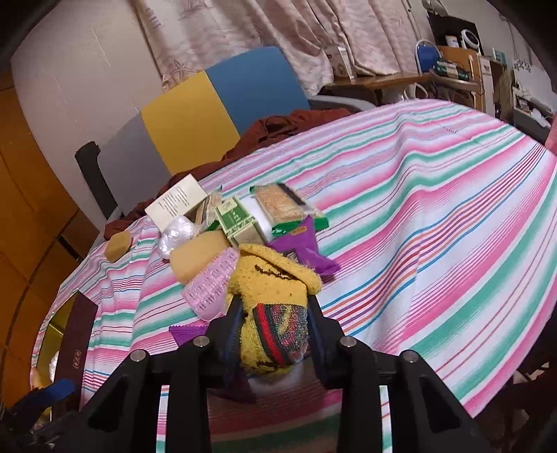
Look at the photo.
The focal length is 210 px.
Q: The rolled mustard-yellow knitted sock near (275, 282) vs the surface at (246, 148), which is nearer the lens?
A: rolled mustard-yellow knitted sock near (275, 282)
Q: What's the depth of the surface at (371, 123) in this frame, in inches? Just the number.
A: 14.6
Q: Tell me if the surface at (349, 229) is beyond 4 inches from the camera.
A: Yes.
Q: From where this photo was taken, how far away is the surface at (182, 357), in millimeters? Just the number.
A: 64
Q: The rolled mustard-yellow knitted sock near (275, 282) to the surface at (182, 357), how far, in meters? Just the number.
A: 0.063
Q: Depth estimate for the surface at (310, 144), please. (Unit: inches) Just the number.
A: 15.3
